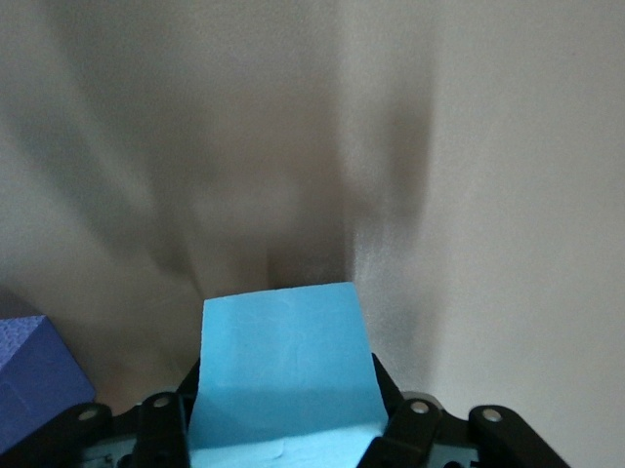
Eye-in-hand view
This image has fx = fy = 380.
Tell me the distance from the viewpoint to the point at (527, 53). Close to 4.9 inches.
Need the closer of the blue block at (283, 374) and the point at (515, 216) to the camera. The closer one is the blue block at (283, 374).
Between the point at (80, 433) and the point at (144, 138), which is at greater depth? I'd go with the point at (144, 138).
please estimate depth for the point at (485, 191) It's about 6.0 inches away.
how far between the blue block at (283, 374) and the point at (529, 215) Estimated: 4.7 inches.
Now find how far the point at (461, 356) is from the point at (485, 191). Close to 3.9 inches.
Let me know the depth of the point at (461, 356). Looks like 8.0 inches.
